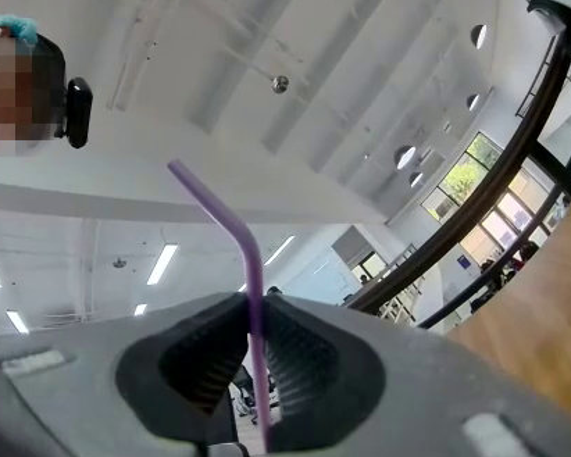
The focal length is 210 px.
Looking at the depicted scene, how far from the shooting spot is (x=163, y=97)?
6.388ft

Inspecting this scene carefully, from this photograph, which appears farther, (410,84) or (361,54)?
(410,84)

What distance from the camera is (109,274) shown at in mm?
3568

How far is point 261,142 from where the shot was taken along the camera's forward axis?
11.662 ft

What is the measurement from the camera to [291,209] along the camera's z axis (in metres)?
2.721

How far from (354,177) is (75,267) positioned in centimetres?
673.4

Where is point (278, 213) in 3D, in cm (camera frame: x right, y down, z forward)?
(-7.8, -17.6, 246.2)

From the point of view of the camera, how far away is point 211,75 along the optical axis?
210.4 centimetres

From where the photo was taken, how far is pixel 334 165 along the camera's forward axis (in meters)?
4.911

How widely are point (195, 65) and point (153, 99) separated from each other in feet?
2.154

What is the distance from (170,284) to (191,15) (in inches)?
221.42

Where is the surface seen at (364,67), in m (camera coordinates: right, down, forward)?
(1.633, -2.978, 3.263)

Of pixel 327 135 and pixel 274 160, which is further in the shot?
pixel 327 135

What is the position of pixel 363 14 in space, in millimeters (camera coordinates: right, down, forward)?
(1494, -3485, 2426)

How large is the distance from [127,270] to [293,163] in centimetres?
426.7

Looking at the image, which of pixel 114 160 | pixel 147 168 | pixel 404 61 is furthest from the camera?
pixel 404 61

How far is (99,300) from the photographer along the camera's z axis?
3990mm

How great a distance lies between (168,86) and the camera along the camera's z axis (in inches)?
74.41

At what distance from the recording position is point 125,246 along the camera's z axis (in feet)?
10.852

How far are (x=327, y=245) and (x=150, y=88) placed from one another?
5.251 meters

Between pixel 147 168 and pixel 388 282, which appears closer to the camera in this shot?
pixel 388 282

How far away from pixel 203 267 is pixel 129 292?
2.025 m

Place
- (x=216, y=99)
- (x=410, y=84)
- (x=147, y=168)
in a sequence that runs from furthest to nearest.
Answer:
1. (x=410, y=84)
2. (x=216, y=99)
3. (x=147, y=168)
